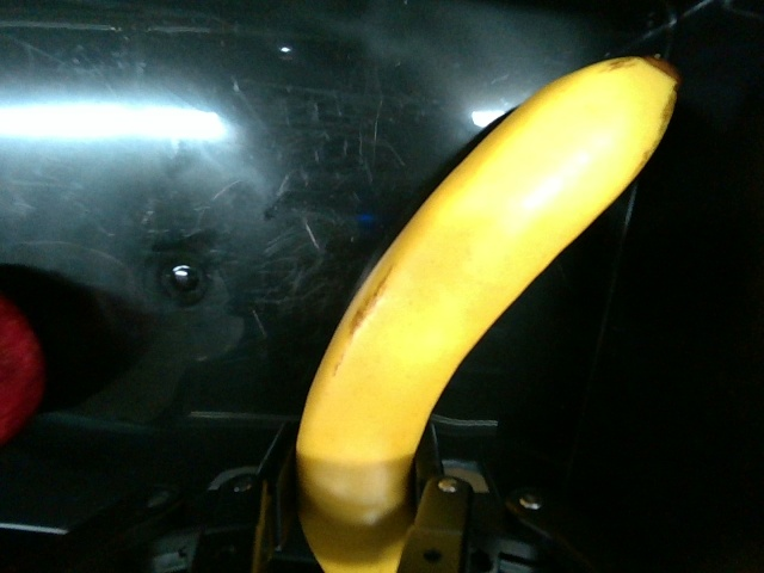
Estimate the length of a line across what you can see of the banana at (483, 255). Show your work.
True span ≈ 15.6 cm
Edges: (308, 540), (604, 61)
Span in the image = √((604 - 308)² + (540 - 61)²) = 563 px
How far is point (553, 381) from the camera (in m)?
0.167
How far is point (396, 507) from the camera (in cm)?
13.3
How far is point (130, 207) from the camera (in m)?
0.156
